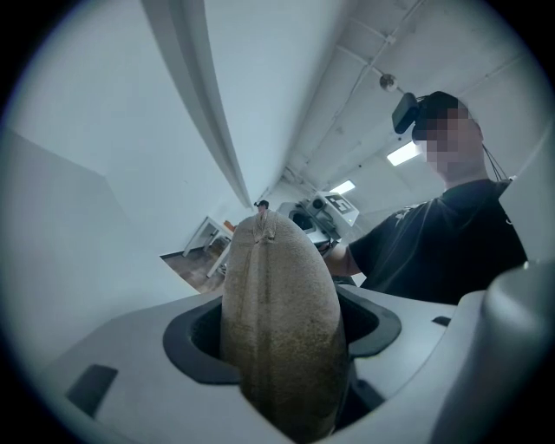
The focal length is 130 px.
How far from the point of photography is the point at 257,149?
142.7cm

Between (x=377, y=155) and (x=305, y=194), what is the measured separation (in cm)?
272.3

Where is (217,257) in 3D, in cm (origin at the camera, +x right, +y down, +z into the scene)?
(-141.6, 74.9, 263.5)

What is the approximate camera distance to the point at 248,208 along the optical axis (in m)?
3.680

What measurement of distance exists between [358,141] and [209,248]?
375.0 centimetres

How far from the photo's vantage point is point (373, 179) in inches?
100.41

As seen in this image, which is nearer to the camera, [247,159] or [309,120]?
[247,159]

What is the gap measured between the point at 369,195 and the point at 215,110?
356.9 cm

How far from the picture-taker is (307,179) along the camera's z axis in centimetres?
396.7

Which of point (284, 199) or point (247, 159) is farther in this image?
point (284, 199)

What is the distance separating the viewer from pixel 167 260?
1.368m

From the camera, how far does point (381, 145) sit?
1734mm

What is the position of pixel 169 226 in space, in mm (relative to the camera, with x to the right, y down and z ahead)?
(-1172, 42, 1118)

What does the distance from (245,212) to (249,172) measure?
7.158 ft

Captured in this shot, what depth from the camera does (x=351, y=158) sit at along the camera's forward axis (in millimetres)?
2391

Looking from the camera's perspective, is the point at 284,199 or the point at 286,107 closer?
the point at 286,107

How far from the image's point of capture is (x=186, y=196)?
1095 millimetres

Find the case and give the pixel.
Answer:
(282, 330)
